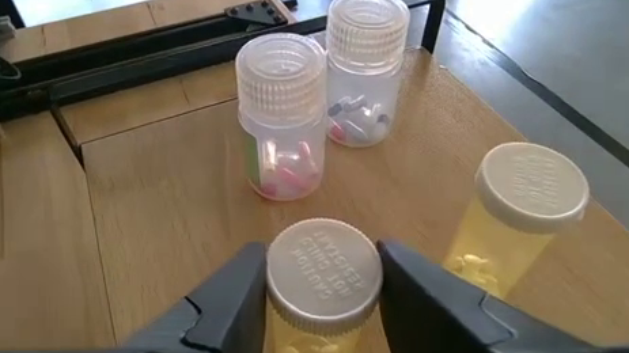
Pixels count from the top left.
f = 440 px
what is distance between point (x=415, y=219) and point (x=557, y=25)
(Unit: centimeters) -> Roughly 247.9 cm.
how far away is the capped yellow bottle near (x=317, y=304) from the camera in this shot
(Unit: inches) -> The depth is 3.6 in.
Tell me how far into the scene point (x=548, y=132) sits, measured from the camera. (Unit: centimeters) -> That's 171.8 cm.
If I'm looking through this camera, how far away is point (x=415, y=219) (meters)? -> It's roughly 0.187 m from the lens.
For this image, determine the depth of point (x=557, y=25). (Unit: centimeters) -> Roughly 224.6 cm.
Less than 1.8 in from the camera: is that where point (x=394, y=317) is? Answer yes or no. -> no
